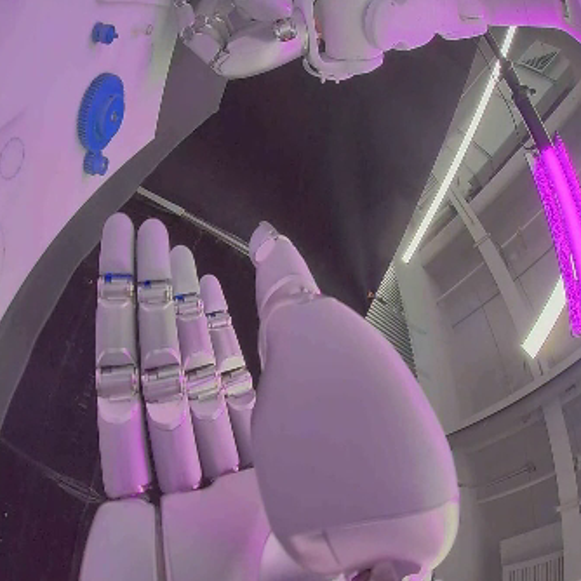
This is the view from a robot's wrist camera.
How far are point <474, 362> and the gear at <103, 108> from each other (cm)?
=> 283.7 cm
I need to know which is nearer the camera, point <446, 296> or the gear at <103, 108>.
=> the gear at <103, 108>
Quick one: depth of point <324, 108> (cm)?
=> 86.2 cm
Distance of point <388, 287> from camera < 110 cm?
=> no
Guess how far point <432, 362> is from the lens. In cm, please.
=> 185.0 cm
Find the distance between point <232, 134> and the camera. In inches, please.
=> 34.1 in
